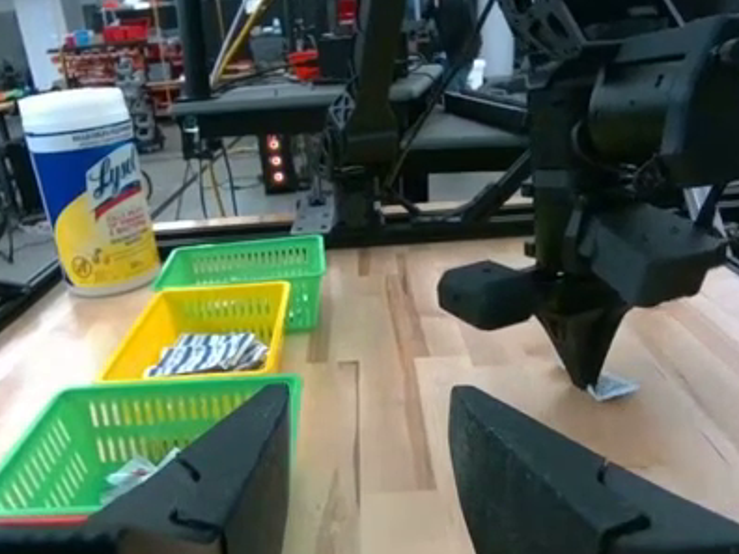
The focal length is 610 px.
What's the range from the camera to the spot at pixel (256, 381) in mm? 384 millimeters
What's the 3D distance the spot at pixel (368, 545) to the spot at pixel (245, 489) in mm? 297 millimeters
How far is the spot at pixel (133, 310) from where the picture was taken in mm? 653 millimeters
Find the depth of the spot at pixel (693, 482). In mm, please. 380 millimeters
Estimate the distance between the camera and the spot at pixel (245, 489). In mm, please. 67 millimeters
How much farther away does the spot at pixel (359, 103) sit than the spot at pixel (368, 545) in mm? 340 millimeters
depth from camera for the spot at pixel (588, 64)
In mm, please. 347 millimeters
